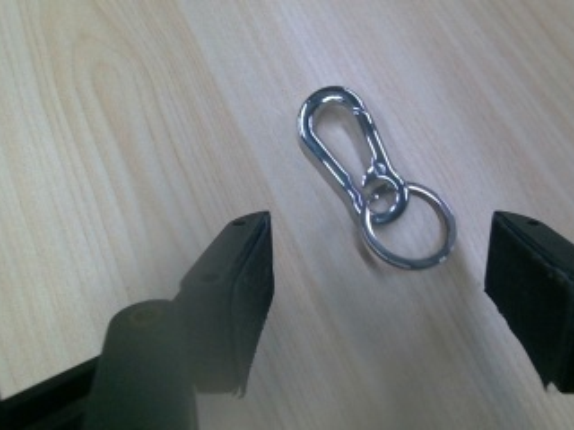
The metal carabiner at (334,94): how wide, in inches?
0.8 in
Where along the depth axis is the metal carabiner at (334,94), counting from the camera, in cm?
13.2 cm
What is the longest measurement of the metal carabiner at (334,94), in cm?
5.0 cm
